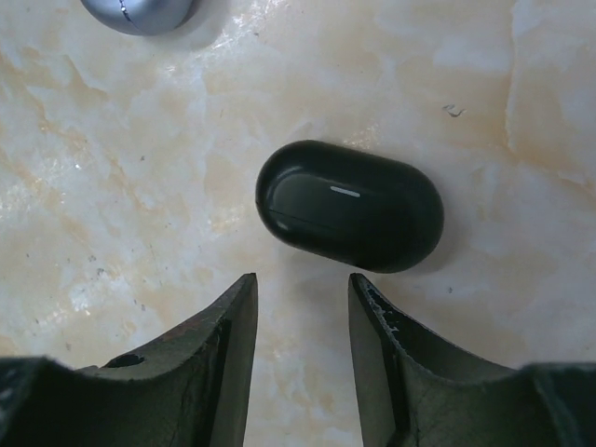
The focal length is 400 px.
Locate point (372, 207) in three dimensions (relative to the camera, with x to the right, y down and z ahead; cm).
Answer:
(2.5, -0.5, 13.2)

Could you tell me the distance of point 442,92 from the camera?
5.52 inches

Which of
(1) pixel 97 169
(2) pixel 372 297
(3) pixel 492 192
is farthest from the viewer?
(1) pixel 97 169

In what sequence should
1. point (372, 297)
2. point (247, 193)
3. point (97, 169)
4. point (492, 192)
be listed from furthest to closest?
point (97, 169) → point (247, 193) → point (492, 192) → point (372, 297)

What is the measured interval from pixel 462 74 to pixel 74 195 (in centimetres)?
17.8

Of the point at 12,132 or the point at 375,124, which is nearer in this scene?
the point at 375,124

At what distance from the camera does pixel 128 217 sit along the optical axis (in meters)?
0.189

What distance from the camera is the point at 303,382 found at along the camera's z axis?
17.6 centimetres

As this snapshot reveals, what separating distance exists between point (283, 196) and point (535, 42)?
9.8 centimetres

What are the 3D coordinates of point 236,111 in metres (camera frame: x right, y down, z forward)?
(-0.025, -0.045, 0.164)

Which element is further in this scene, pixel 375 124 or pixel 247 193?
pixel 247 193

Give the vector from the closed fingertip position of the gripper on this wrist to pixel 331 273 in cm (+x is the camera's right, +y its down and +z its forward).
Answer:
(1.1, -0.1, 1.5)

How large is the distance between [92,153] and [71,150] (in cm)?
1.2

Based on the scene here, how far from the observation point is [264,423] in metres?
0.186

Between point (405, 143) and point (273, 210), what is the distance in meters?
0.054

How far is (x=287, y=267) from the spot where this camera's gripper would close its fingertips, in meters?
0.022

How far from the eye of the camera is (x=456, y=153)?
0.142 m

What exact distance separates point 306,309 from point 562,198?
0.104 meters

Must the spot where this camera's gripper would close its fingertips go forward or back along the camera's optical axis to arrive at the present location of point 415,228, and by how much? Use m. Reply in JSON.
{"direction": "back", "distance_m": 0.018}

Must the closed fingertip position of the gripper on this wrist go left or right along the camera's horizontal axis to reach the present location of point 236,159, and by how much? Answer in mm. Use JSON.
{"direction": "left", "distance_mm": 28}

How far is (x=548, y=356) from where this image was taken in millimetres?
144

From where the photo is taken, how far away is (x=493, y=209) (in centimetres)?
14.2

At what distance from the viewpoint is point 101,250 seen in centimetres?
19.7

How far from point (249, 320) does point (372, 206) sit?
0.053 m

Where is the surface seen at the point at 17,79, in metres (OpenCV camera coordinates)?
(-0.133, -0.068, 0.194)

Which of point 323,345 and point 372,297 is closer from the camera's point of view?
point 372,297

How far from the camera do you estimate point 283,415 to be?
18.2cm
